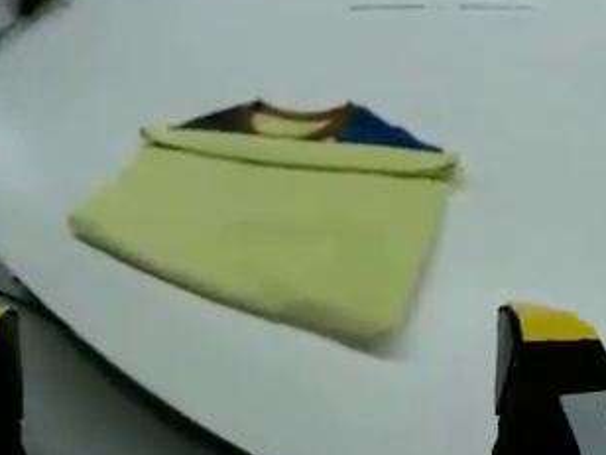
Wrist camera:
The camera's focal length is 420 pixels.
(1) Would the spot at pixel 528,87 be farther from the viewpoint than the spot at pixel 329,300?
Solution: yes
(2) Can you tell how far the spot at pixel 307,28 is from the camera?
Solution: 22.7 inches
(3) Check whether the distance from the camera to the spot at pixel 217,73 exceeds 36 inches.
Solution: no
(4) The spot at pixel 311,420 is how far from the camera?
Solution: 9.8 inches
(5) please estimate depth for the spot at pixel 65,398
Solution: 12.6 inches
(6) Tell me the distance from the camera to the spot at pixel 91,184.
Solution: 19.0 inches
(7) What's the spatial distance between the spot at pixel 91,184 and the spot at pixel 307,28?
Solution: 15.2 inches
